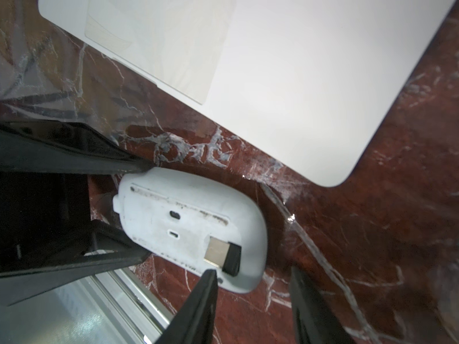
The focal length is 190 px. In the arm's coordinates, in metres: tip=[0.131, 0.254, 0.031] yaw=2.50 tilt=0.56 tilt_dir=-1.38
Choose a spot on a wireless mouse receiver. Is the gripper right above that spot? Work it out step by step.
Wireless mouse receiver: pixel (222, 253)
Going straight down, the gripper lands at: (257, 274)
Offset right in the picture ≈ -0.018 m
Offset up in the picture ≈ 0.009 m
Picture right, in the arm's axes = (cos(yaw), sin(yaw)) = (cos(2.50), sin(2.50)) = (-0.801, 0.598)
Picture up, in the arm's axes = (-sin(yaw), cos(yaw)) = (-0.598, -0.801)
Move = offset right × picture right + offset up × picture up = -0.018 × (-0.801, 0.598) + 0.009 × (-0.598, -0.801) = (0.009, -0.018) m
Target = tip + move = (0.131, 0.254) + (0.009, -0.018) = (0.140, 0.236) m
Distance to move = √(0.009² + (-0.018)²) = 0.02012 m
Lined up (within 0.02 m)? 0.02012 ≥ 0.02, so no
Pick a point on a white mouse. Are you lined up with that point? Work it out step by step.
White mouse: pixel (191, 223)
Going straight down, the gripper lands at: (257, 274)
Offset right in the picture ≈ -0.038 m
Offset up in the picture ≈ 0.020 m
Picture right, in the arm's axes = (cos(yaw), sin(yaw)) = (cos(2.50), sin(2.50)) = (-0.801, 0.598)
Picture up, in the arm's axes = (-sin(yaw), cos(yaw)) = (-0.598, -0.801)
Move = offset right × picture right + offset up × picture up = -0.038 × (-0.801, 0.598) + 0.020 × (-0.598, -0.801) = (0.018, -0.039) m
Target = tip + move = (0.131, 0.254) + (0.018, -0.039) = (0.149, 0.215) m
Distance to move = √(0.018² + (-0.039)²) = 0.043 m
Lined up (within 0.02 m)? 0.043 ≥ 0.02, so no
